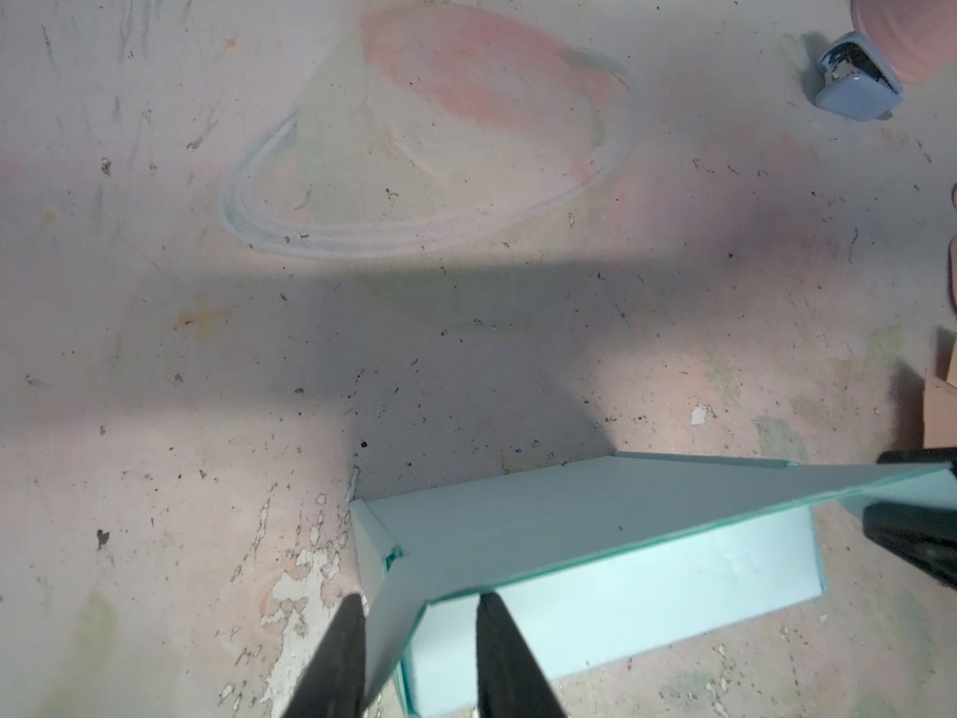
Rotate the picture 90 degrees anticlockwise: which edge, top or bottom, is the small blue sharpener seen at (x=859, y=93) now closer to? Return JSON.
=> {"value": "top"}
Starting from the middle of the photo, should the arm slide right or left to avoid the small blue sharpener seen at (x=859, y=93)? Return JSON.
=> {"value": "left"}
